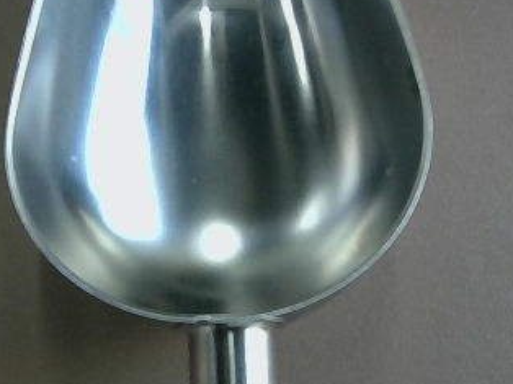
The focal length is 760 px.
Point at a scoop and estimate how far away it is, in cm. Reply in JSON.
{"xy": [219, 121], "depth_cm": 19.4}
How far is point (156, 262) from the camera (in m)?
0.18
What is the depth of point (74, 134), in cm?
17.8
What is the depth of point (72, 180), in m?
0.18
